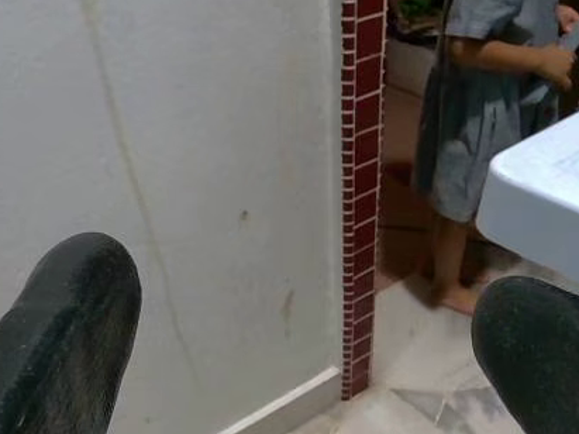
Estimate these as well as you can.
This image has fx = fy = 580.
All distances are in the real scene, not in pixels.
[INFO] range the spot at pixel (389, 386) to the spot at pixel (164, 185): 0.634 m
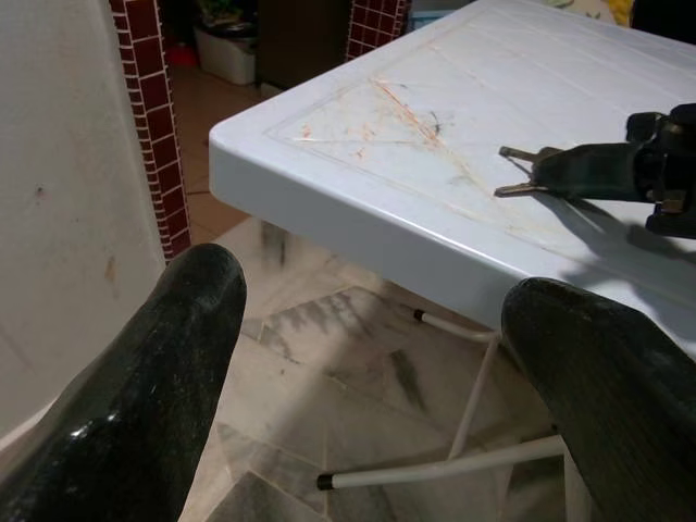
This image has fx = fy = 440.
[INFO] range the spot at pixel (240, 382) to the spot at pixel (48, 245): 0.446 m
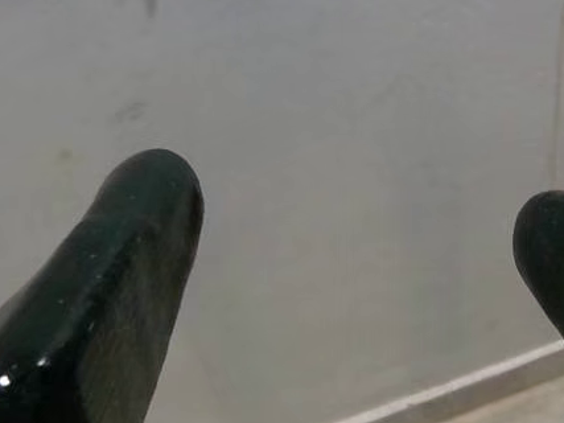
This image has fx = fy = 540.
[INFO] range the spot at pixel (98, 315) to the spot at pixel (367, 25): 0.484 m
